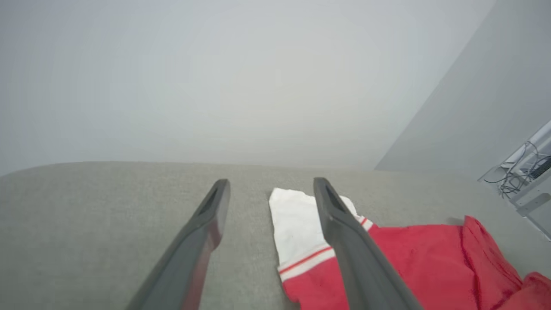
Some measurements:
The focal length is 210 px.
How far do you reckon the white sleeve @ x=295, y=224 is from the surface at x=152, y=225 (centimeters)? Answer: Around 17.8 cm
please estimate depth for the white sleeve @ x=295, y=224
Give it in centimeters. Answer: Around 28.7 cm
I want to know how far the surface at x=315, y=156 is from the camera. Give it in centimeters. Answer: Around 64.4 cm
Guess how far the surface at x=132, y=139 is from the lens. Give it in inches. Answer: Around 19.0 in
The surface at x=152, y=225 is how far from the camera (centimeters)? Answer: Around 24.7 cm
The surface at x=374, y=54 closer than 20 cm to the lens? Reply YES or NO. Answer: NO
